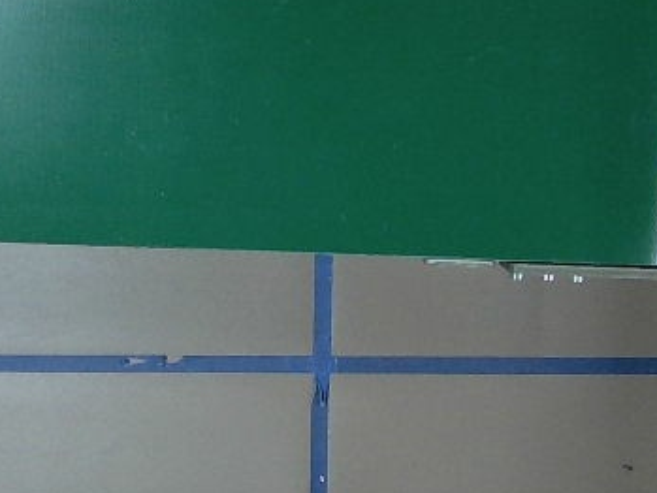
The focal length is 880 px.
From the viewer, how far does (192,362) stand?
491mm

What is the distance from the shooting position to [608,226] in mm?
412

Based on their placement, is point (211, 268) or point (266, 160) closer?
point (266, 160)

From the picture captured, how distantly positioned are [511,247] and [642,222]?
0.062 meters

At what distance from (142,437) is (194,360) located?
5.5 centimetres

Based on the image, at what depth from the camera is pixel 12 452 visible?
498 mm

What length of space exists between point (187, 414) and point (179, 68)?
204 mm

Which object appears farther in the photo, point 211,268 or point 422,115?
point 211,268

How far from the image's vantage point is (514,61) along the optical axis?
0.400m

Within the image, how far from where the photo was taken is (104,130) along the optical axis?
0.400 meters

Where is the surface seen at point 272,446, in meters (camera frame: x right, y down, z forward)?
(-0.032, 0.115, 0.501)

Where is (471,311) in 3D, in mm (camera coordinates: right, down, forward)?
(79, 36, 491)

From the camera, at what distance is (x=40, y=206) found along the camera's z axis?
1.322 feet

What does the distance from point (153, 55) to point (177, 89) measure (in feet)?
0.061

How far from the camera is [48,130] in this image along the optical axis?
15.72 inches

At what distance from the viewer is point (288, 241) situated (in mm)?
407

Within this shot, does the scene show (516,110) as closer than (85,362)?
Yes

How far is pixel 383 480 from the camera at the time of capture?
1.660 ft

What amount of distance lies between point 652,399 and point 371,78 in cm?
25.2

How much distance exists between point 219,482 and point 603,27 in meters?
0.318

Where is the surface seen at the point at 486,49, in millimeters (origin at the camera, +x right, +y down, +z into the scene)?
(71, -89, 399)
